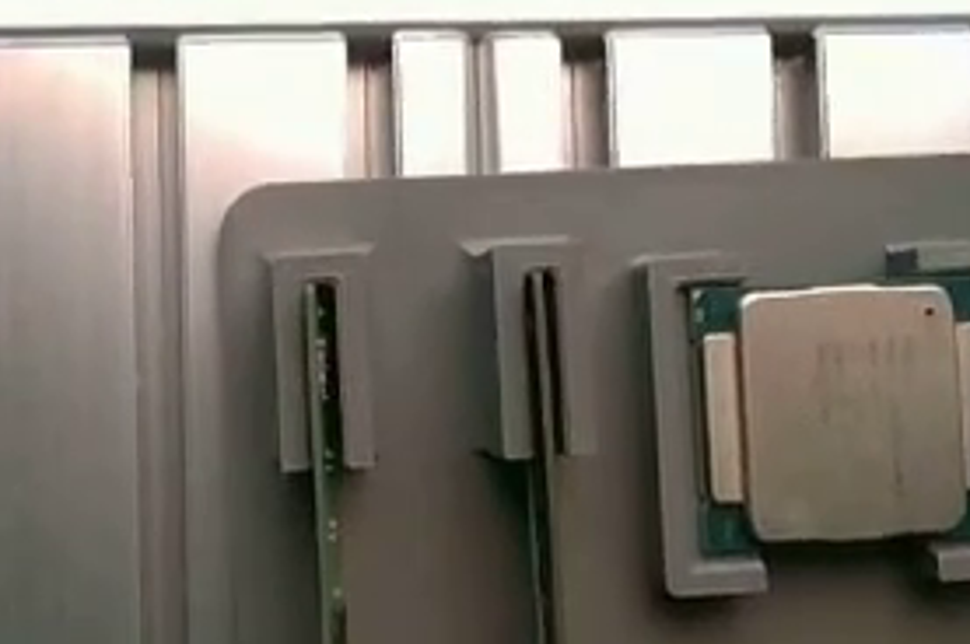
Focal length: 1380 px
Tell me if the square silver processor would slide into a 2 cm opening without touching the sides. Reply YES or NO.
NO.
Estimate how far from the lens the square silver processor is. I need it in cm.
Approx. 23.4 cm.
